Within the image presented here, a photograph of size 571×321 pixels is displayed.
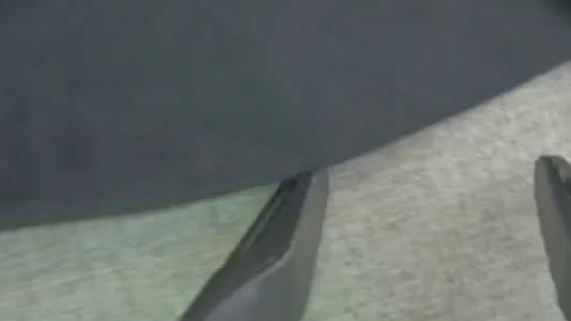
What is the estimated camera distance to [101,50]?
0.116 m

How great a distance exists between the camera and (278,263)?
8.7cm

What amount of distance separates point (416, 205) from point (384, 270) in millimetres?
16

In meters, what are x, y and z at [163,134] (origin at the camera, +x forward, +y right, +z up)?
(0.116, -0.024, 0.005)

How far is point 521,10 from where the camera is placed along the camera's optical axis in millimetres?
113

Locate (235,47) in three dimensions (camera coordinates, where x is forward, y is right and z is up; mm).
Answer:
(114, -10, 23)

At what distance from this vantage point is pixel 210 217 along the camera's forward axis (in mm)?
117

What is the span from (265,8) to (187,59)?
0.062ft

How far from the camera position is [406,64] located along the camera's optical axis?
0.372ft

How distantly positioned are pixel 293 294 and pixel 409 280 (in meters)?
0.034

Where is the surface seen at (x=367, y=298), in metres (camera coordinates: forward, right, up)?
(0.114, 0.017, -0.030)

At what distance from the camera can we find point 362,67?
0.113m

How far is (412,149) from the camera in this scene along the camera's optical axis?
115 millimetres

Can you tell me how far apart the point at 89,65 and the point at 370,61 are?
5.6cm

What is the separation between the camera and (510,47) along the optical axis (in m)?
0.113

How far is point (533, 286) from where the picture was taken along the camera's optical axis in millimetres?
113

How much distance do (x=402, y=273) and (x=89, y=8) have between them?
84 millimetres
